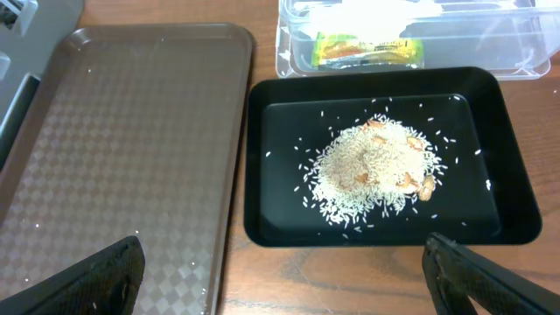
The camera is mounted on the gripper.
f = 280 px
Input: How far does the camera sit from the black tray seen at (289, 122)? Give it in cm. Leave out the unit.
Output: 35
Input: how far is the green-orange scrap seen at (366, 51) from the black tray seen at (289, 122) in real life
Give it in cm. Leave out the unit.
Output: 13
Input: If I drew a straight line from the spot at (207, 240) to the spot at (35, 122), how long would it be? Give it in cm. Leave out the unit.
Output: 30
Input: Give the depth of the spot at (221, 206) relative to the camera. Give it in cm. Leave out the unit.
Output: 32
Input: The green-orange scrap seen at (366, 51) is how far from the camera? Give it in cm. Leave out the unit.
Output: 34
